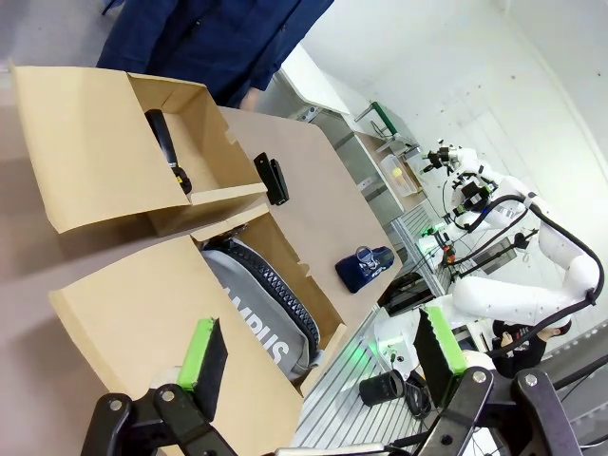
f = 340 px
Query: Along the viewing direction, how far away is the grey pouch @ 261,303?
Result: Depth: 0.39 m.
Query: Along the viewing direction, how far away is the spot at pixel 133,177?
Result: Depth: 0.36 m.
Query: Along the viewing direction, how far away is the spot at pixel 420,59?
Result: Depth: 3.14 m.
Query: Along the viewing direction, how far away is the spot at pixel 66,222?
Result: Depth: 0.26 m.
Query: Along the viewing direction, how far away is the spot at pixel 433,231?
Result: Depth: 2.12 m.
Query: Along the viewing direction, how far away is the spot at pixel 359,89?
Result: Depth: 3.45 m.
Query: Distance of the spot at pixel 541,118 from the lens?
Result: It's 2.72 m away.
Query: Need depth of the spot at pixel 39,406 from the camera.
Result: Its depth is about 0.23 m.
